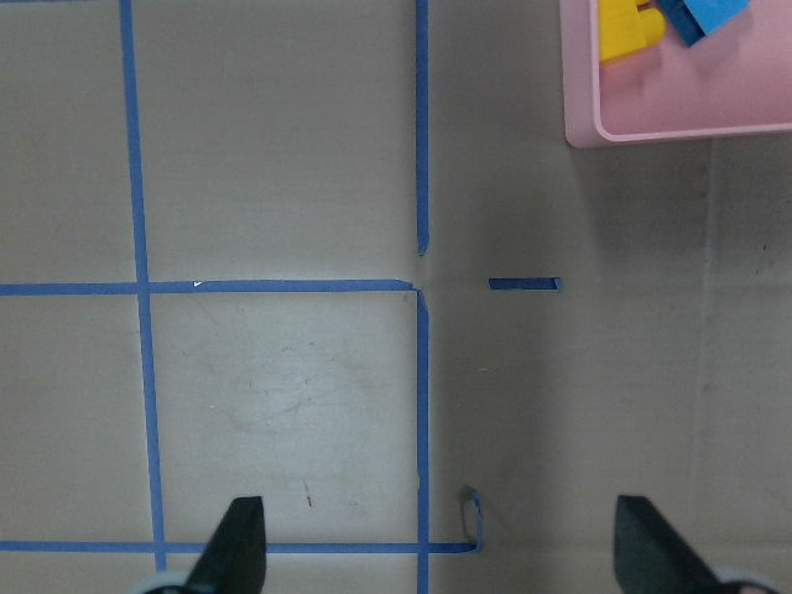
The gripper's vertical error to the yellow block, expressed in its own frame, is 22.7 cm up.
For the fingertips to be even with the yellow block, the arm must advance 29.7 cm.
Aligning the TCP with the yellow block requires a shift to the right.
